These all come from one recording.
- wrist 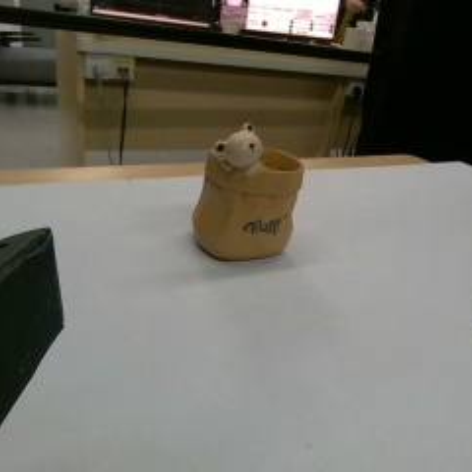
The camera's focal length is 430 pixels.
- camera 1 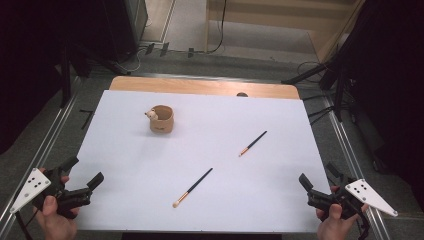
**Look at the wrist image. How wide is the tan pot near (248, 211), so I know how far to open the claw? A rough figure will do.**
7 centimeters

